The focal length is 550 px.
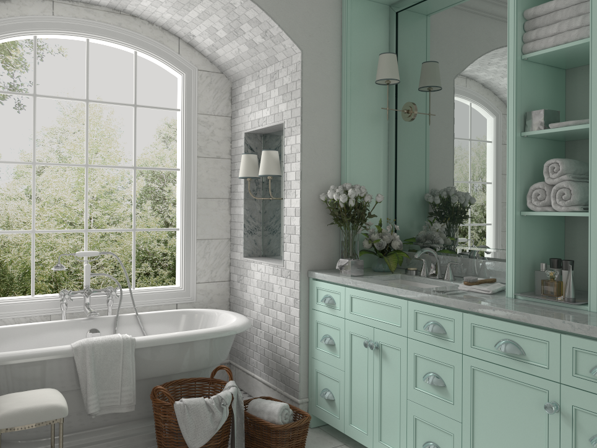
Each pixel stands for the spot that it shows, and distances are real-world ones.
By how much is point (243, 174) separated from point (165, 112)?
588cm

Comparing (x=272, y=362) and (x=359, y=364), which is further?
(x=272, y=362)

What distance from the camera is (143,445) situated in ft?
12.1

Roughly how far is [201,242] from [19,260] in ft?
17.2

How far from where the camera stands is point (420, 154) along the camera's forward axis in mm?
4039

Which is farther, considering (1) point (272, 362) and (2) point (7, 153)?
(2) point (7, 153)

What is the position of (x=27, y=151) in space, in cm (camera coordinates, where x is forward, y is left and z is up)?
(870, 431, 115)

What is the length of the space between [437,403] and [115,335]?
1975 millimetres

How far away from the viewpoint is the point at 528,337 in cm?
248

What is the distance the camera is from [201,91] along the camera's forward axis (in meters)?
4.83

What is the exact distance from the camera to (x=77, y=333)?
13.4 feet

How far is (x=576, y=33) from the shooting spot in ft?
8.47

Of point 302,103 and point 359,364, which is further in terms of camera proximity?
point 302,103

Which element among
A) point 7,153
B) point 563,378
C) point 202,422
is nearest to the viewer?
point 563,378

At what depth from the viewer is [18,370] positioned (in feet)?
10.6

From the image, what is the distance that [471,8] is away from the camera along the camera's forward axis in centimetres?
361

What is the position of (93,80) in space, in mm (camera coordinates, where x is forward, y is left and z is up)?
(9177, 3463, 2416)

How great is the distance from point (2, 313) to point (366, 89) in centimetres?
320

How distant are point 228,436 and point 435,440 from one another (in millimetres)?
1269

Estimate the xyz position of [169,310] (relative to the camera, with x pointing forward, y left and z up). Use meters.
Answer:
(4.49, 1.05, -0.70)

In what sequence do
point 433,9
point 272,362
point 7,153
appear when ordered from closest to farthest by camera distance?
point 433,9 → point 272,362 → point 7,153

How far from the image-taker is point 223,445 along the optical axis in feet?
11.0

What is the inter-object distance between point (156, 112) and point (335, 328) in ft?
23.4
